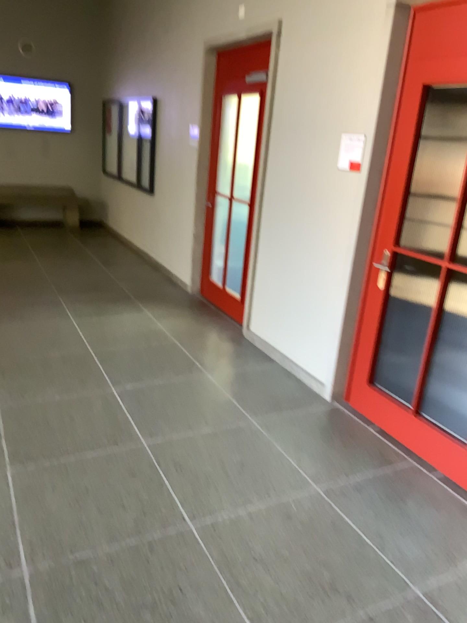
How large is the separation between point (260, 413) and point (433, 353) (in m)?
1.27

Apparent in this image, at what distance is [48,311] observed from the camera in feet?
15.8

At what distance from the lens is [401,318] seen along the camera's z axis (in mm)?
3105

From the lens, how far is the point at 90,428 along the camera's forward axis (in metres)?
3.01

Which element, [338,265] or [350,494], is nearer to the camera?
[350,494]

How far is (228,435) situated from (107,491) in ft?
2.67

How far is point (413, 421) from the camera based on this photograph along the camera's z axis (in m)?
2.98

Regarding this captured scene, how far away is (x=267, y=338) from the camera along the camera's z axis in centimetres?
426

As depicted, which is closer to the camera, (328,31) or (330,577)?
(330,577)

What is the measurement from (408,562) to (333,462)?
28.7 inches

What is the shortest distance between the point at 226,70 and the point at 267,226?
5.13 feet

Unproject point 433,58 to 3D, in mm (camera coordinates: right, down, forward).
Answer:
(1047, -1286, 2723)

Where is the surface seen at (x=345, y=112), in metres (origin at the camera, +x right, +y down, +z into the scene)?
(0.70, -1.20, 3.25)

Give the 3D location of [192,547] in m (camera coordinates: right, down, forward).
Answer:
(-0.17, 1.03, 2.20)

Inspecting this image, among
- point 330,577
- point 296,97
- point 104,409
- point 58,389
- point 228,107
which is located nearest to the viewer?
point 330,577

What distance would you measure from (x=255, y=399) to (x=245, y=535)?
50.5 inches

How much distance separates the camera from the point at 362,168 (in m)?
3.13

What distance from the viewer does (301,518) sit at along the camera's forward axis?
95.7 inches

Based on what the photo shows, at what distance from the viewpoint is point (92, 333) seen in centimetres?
441

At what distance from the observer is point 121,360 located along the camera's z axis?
394cm

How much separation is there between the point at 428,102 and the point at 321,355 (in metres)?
1.72

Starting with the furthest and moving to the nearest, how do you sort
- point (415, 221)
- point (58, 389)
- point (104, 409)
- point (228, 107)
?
point (228, 107) > point (415, 221) > point (58, 389) > point (104, 409)

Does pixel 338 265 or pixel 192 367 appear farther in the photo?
pixel 192 367
